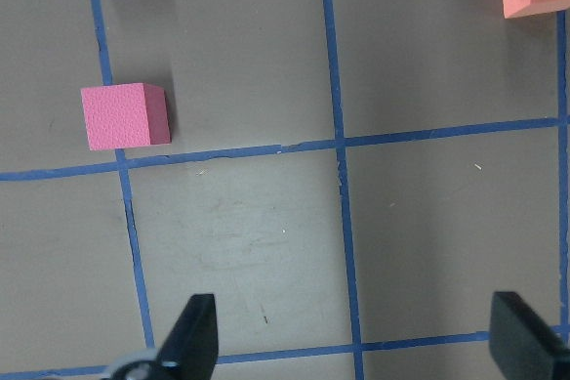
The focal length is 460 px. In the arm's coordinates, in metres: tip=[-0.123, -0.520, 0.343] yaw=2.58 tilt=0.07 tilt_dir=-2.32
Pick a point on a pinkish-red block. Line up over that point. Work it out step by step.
Pinkish-red block: at (124, 113)
Going straight down, the gripper lands at: (334, 183)
Offset right in the image ≈ -0.199 m
Offset up in the image ≈ 0.077 m
Image right, in the arm's axes = (cos(yaw), sin(yaw)) = (cos(2.58), sin(2.58)) = (-0.846, 0.533)
Image up, in the arm's axes = (-sin(yaw), cos(yaw)) = (-0.533, -0.846)
Move = offset right * image right + offset up * image up = -0.199 * (-0.846, 0.533) + 0.077 * (-0.533, -0.846) = (0.127, -0.171) m
Target = tip + move = (-0.123, -0.520) + (0.127, -0.171) = (0.004, -0.691) m
Length of the move = sqrt(0.127^2 + (-0.171)^2) = 0.213 m
Lined up to begin with (within 0.02 m)? 0.213 >= 0.02, so no
